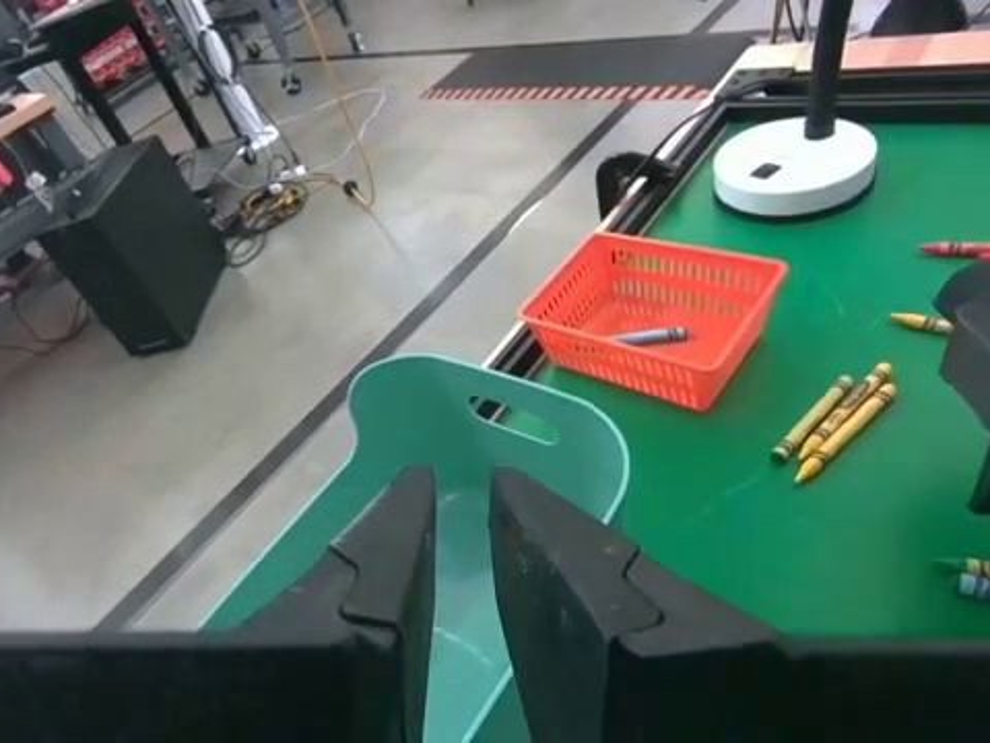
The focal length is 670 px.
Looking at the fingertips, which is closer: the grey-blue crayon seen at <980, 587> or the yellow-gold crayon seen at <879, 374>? the grey-blue crayon
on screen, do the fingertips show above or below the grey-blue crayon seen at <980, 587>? above
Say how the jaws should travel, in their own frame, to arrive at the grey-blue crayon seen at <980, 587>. right: 26.8 cm / down: 14.8 cm / forward: 16.9 cm
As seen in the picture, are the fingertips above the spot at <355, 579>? yes
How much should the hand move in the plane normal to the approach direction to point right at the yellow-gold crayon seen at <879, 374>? right: 29.0 cm / down: 8.5 cm
